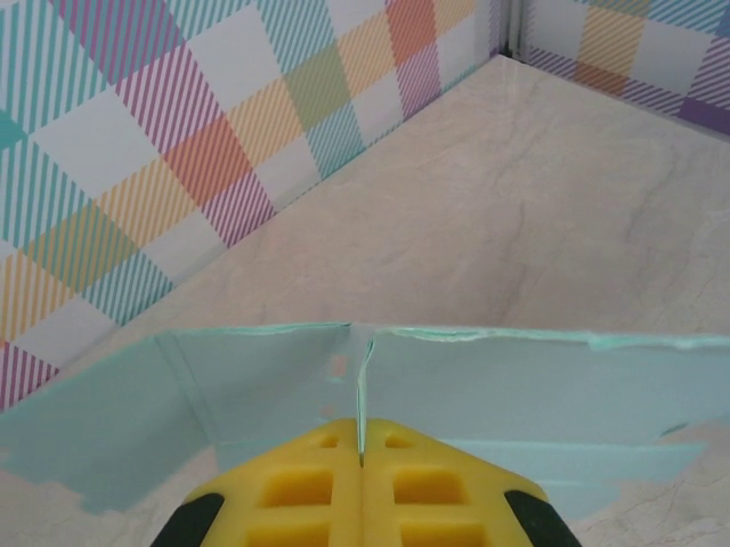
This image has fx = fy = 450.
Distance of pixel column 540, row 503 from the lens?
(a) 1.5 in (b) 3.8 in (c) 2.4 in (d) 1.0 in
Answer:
c
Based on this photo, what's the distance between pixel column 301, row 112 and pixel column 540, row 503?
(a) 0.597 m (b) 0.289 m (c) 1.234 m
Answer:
a
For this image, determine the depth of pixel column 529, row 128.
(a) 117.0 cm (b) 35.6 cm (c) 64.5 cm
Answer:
c
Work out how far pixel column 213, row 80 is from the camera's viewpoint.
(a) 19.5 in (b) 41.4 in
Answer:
a
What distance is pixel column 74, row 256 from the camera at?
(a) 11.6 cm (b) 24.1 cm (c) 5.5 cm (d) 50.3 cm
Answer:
d
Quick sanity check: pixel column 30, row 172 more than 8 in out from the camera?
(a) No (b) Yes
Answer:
b
